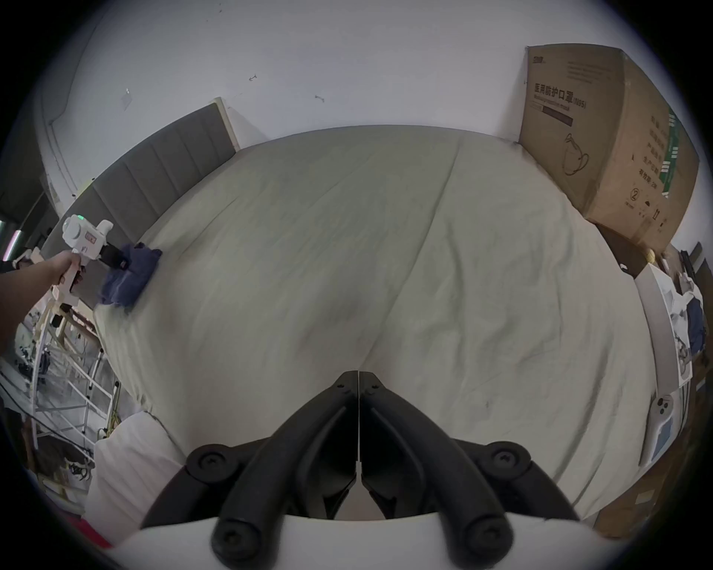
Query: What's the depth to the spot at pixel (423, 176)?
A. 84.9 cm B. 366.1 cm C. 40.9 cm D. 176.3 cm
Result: C.
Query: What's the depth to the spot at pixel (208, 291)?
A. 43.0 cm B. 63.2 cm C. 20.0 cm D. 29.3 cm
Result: D.
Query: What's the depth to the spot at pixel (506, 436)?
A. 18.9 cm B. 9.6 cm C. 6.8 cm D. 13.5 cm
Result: D.
